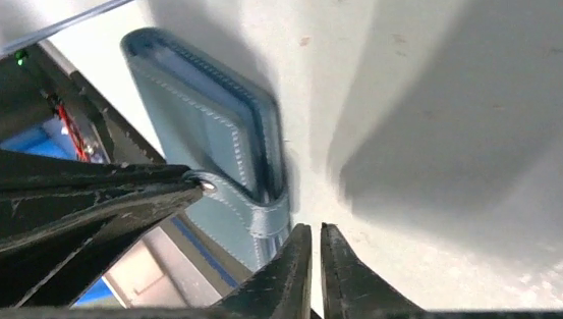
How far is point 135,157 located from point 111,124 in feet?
0.102

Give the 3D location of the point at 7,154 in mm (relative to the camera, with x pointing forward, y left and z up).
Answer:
(144, 86, 1)

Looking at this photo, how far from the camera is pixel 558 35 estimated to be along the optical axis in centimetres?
6.8

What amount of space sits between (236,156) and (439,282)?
0.080 meters

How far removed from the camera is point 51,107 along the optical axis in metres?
0.402

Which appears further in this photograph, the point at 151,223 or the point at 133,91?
the point at 133,91

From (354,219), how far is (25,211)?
10.2 centimetres

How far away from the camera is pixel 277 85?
5.54 inches

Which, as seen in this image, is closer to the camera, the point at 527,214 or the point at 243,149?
the point at 527,214

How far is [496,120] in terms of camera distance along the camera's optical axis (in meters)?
0.085

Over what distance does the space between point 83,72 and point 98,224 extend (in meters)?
0.204

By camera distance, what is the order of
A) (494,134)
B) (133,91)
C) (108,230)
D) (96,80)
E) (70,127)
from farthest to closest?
(70,127) → (96,80) → (133,91) → (108,230) → (494,134)

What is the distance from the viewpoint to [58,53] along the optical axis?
0.372m

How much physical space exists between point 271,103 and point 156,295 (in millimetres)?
489

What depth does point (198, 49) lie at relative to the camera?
0.558 ft

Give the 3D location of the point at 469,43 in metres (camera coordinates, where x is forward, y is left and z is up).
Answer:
(0.081, -0.036, 0.022)

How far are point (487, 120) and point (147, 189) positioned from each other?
12.1cm

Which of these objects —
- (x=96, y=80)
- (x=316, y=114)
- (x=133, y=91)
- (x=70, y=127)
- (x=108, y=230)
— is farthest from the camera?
(x=70, y=127)

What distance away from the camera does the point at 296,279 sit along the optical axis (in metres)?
0.094

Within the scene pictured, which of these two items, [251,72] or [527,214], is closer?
[527,214]

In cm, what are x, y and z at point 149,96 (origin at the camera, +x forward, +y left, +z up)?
(18.1, 5.2, 2.5)

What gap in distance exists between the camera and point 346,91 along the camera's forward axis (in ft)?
0.382

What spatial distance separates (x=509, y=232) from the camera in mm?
97
